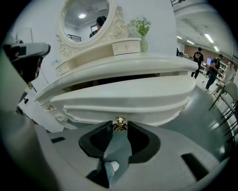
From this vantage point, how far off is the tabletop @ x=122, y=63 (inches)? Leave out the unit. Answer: 3.6
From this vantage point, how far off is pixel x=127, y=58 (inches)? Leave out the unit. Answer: 3.6
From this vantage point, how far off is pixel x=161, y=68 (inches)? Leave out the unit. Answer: 3.5
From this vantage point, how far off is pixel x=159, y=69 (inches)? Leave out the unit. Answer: 3.5
